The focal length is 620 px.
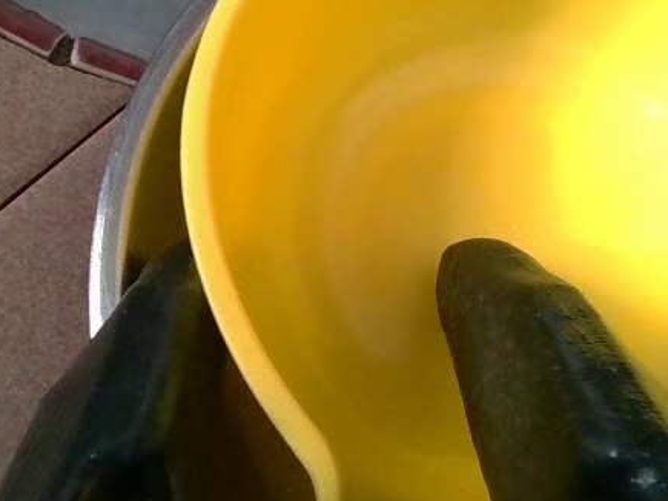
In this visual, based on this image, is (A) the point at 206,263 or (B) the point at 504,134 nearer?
(A) the point at 206,263

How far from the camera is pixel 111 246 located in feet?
0.268

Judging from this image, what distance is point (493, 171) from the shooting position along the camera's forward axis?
124mm

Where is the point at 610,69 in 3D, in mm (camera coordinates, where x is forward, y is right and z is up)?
(124, 54, 36)

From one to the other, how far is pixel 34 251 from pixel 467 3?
0.091 meters

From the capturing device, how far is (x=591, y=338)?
0.068 meters

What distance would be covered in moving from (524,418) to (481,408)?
0.41 inches

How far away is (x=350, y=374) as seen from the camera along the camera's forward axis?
0.103m

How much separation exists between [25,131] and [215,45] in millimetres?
60

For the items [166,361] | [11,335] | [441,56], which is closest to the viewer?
[166,361]

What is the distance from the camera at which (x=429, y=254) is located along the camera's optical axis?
117mm

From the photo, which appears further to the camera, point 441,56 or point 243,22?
point 441,56

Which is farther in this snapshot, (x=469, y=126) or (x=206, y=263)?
(x=469, y=126)

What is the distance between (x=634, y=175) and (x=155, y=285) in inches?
3.85

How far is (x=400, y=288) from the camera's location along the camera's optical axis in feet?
0.371

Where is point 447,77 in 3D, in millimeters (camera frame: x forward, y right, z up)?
(121, 22, 34)

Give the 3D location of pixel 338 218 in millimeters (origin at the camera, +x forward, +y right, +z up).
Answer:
(111, 1, 6)

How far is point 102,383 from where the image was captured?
63 millimetres

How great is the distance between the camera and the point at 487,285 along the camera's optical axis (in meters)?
0.083

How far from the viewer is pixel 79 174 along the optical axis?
11.5 cm

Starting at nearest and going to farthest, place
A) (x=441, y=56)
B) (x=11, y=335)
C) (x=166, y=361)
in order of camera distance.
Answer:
1. (x=166, y=361)
2. (x=11, y=335)
3. (x=441, y=56)

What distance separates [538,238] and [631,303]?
0.021m
